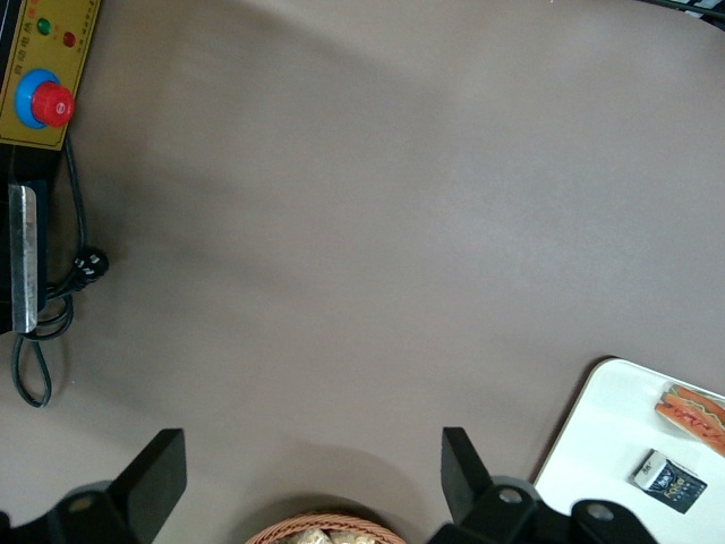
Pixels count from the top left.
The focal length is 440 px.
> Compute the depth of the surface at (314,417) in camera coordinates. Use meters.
I'd estimate 0.55 m.
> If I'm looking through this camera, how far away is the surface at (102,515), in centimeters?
It's roughly 9 cm from the lens.
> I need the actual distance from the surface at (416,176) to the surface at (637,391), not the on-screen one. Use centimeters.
They're about 37 cm apart.
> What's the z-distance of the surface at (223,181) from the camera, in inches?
Approximately 20 in.
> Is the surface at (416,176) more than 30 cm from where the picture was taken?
Yes.
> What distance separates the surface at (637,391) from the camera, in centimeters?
I'd estimate 53 cm.
